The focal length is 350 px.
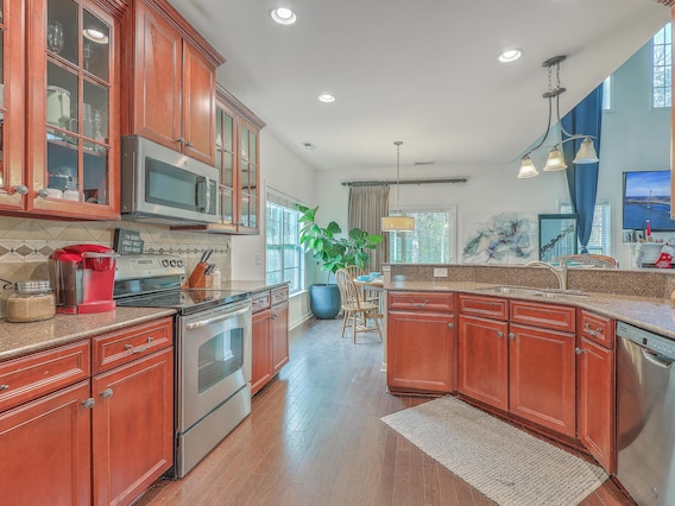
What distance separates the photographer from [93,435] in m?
1.41

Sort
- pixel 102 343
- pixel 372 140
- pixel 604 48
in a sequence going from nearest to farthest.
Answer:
pixel 102 343
pixel 604 48
pixel 372 140

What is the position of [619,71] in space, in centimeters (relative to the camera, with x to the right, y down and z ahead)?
(496, -318, 587)

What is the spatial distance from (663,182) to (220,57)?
6.89 metres

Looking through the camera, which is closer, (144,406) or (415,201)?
(144,406)

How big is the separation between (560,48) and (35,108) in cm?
316

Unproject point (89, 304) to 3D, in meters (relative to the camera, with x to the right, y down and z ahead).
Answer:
(-1.20, 0.25, 1.75)

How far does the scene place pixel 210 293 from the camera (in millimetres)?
2471

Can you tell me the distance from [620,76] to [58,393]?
325 inches

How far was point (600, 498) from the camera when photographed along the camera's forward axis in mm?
1645

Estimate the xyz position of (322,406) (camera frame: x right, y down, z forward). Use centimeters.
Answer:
(-11, 120, 271)

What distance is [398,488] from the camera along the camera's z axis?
5.77 ft

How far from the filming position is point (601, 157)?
5.74m

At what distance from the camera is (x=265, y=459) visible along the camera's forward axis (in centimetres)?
205

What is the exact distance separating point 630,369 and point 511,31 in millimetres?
2167

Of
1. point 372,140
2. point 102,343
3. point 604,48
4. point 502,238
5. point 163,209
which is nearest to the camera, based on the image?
point 102,343

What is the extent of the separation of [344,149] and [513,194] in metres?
3.15

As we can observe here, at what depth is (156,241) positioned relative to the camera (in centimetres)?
267

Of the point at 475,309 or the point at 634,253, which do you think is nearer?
the point at 475,309

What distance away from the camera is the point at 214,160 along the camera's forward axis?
2742mm

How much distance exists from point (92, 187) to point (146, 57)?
81cm

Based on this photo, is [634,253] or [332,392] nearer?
[332,392]

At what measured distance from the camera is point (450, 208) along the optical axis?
626 centimetres
